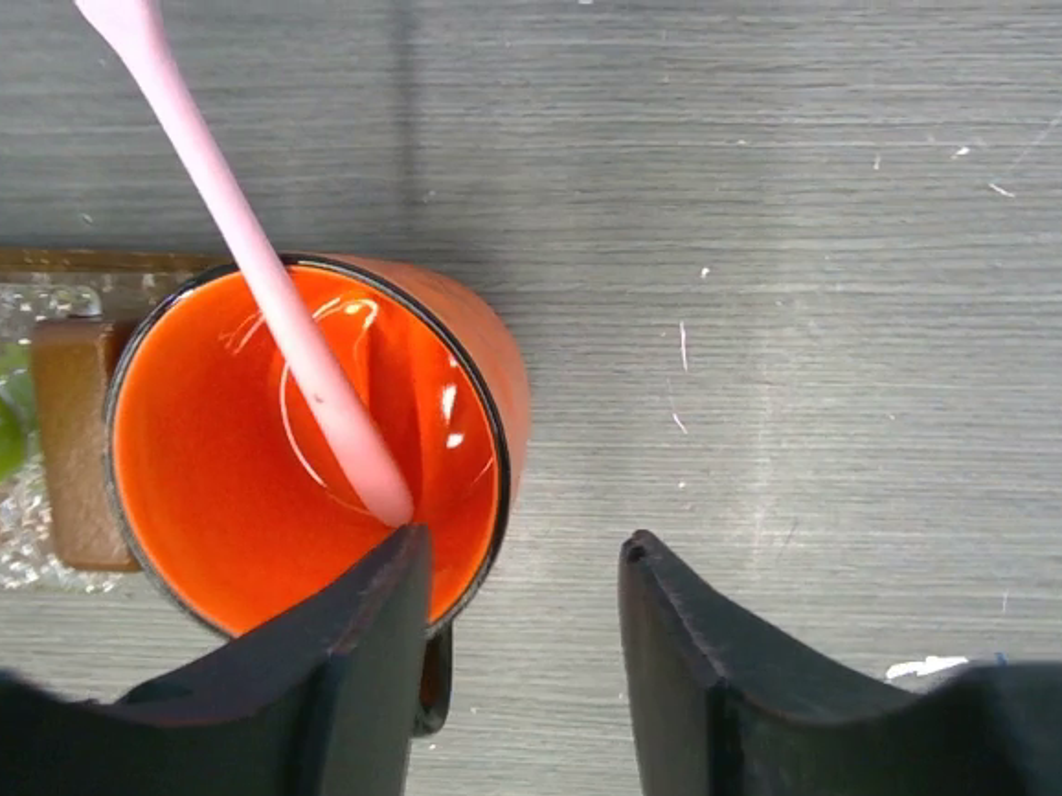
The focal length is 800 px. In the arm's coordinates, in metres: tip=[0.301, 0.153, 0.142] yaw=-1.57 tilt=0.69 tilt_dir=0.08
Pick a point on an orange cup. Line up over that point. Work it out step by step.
Orange cup: at (250, 524)
Going straight down, the gripper lands at: (549, 432)
Error right in the picture ≈ -0.070 m
Error up in the picture ≈ -0.008 m
Picture right, in the arm's axes = (cos(yaw), sin(yaw)) = (cos(-1.57), sin(-1.57)) = (0.001, -1.000)
Picture up, in the arm's axes = (-sin(yaw), cos(yaw)) = (1.000, 0.001)
Move = error right × picture right + error up × picture up = -0.070 × (0.001, -1.000) + (-0.008) × (1.000, 0.001) = (-0.008, 0.070) m
Target = tip + move = (0.301, 0.153) + (-0.008, 0.070) = (0.293, 0.223) m
Distance to move = √((-0.008)² + 0.070²) = 0.070 m
Lined up before the move (within 0.02 m)? 0.070 ≥ 0.02, so no
